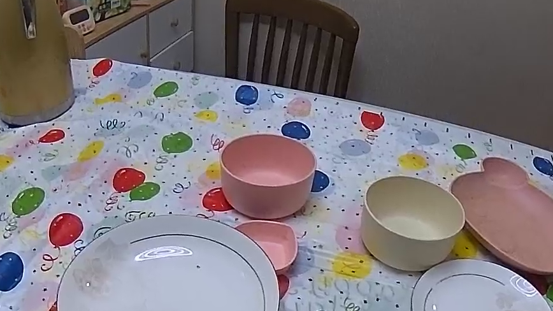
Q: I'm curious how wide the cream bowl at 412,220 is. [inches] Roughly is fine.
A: about 4 in
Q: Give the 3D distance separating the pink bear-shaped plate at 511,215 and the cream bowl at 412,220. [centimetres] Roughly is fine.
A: about 15 cm
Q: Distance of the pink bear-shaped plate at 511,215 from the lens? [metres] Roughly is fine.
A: about 0.61 m
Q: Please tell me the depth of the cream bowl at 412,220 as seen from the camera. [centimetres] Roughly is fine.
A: about 56 cm
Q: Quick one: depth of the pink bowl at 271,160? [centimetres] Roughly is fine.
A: about 58 cm
